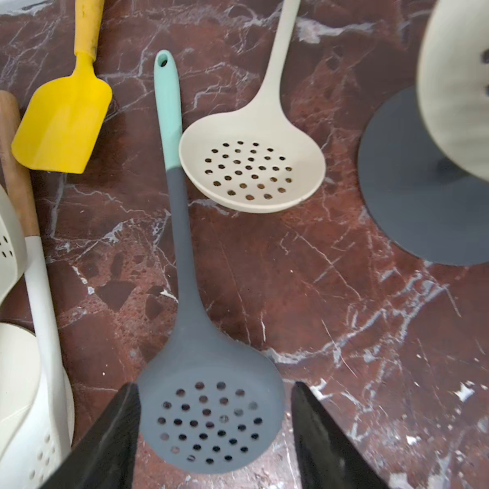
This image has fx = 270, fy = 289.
how much left or right till im lined up with the yellow scoop
Give it in millimetres. A rough figure will do.

130 millimeters left

How far should the fingers shift up or down, in the wrist frame, to be in line with the yellow scoop (millimetres)? A rough figure will do.

61 millimeters up

Does the TCP fall short of the yellow scoop after 90 millimeters along its heading? (Y/N)

Y

